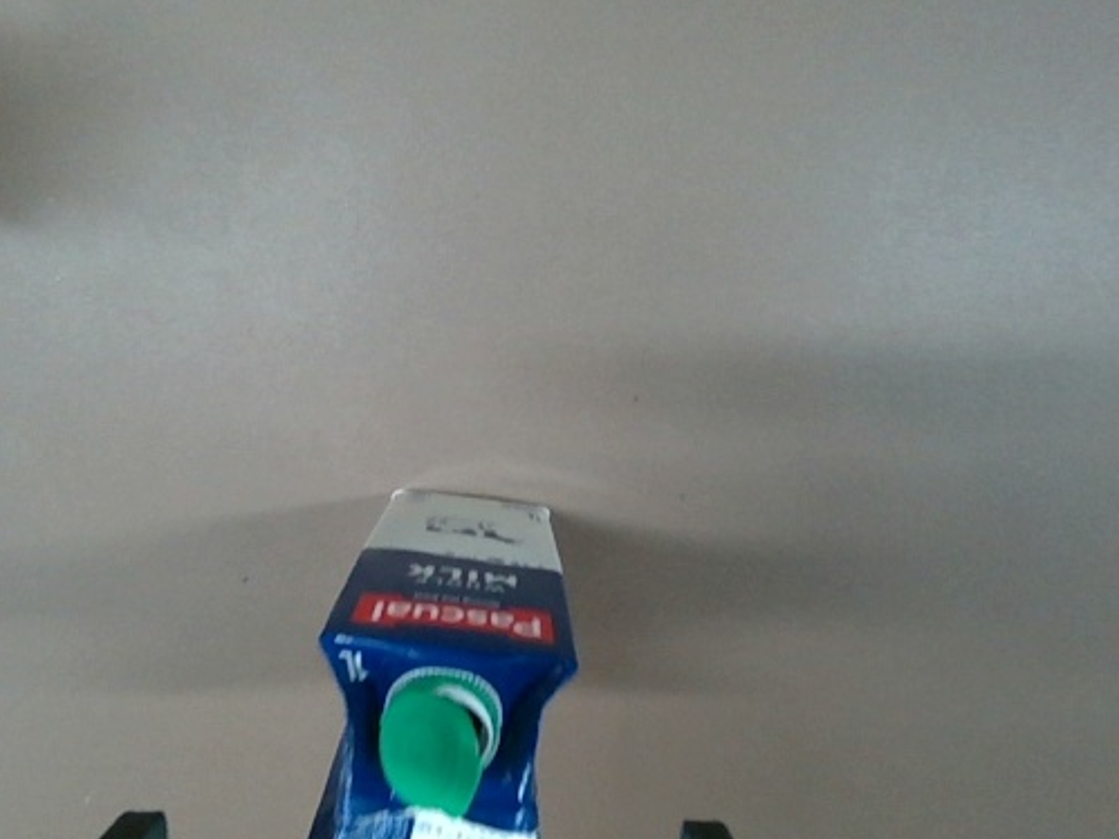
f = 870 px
Q: narrower than 1.8 inches, the green cap at pixel 436,752?
A) Yes B) No
A: A) Yes
